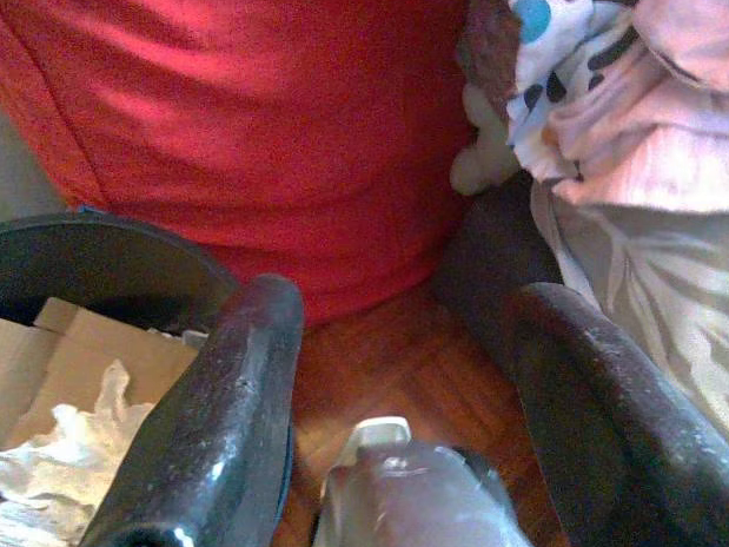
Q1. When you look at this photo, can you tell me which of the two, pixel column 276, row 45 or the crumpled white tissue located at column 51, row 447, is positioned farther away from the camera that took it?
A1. The crumpled white tissue located at column 51, row 447

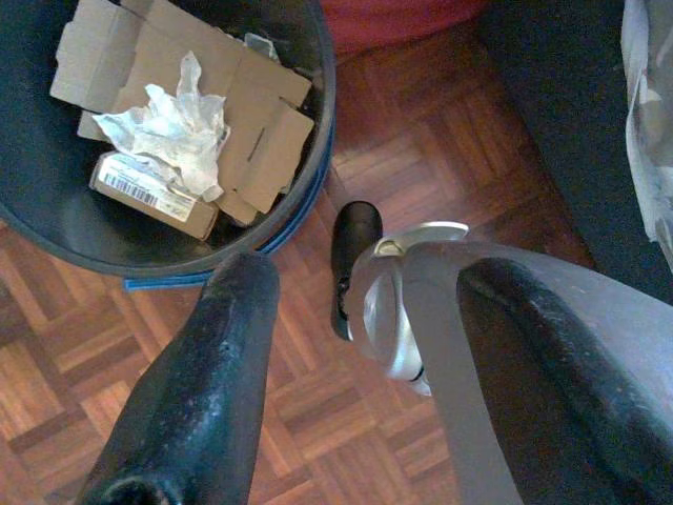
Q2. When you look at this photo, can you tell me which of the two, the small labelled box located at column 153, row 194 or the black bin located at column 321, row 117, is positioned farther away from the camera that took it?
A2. The small labelled box

